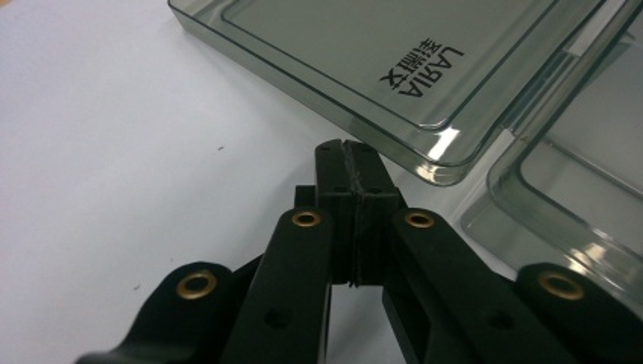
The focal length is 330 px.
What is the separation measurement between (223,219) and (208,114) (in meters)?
0.04

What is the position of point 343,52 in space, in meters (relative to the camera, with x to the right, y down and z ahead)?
(0.010, -0.052, 0.132)

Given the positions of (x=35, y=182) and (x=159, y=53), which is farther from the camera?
(x=159, y=53)

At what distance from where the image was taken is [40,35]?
0.493 ft

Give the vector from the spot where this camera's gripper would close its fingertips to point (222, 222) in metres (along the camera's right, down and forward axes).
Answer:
(-0.044, 0.007, -0.001)

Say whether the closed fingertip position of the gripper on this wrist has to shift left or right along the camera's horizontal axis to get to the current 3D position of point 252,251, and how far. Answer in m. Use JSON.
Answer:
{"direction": "left", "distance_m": 0.033}

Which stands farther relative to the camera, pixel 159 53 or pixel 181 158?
pixel 159 53

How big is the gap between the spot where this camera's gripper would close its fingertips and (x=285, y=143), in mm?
33

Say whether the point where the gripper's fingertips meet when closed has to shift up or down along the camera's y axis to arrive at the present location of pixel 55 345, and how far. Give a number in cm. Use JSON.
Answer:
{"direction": "down", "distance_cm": 4.3}

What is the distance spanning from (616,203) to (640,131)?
3.1 centimetres

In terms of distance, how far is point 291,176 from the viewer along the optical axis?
11.6cm

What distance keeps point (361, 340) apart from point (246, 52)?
113mm

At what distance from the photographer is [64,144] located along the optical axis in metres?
0.13

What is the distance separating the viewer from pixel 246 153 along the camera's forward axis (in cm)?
12.1

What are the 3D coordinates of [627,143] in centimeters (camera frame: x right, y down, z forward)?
(10.9, -1.3, 11.5)

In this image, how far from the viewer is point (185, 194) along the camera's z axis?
116 millimetres

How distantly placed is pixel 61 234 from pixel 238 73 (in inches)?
3.43

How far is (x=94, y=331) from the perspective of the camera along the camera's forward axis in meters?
0.10

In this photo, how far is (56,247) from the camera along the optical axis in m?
0.11

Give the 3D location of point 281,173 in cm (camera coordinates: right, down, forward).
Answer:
(-1.4, -0.3, 11.7)

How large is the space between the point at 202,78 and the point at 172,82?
0.01 m

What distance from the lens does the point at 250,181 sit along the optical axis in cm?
11.6

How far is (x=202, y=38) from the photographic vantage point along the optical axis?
0.14 meters

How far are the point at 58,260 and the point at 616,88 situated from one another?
200mm
